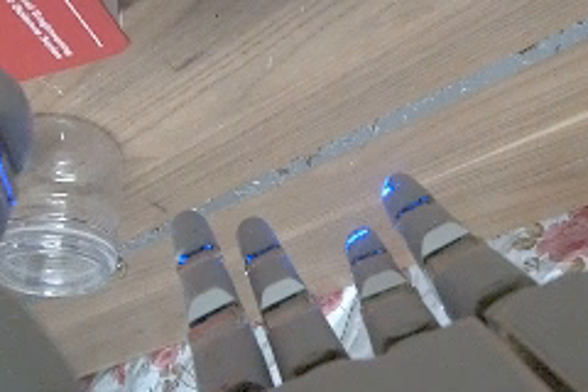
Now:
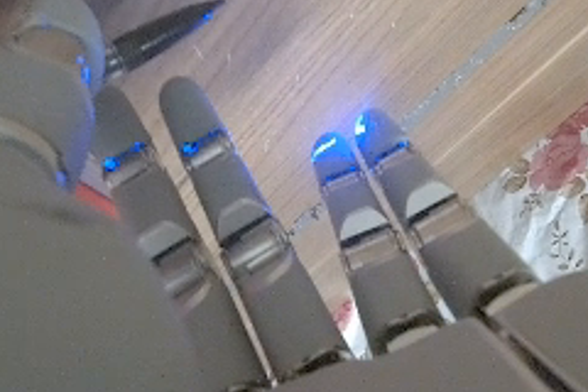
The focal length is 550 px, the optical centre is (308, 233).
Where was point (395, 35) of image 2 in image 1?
[399, 11]
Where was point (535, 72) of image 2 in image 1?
[552, 125]
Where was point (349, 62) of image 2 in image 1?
[351, 16]
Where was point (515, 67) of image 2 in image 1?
[528, 108]
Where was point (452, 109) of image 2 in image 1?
[458, 120]
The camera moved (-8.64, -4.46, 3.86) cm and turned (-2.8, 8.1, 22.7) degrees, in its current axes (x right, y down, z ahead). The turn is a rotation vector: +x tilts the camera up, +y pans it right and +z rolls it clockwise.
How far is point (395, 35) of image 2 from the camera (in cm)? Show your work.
Match in image 1: (399, 11)
Lens distortion: small, but non-square pixels can throw off triangulation
Estimated depth ~ 27.1 cm
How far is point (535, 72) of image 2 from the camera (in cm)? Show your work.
Match in image 1: (552, 125)
Lens distortion: small, but non-square pixels can throw off triangulation
Estimated depth ~ 40.7 cm
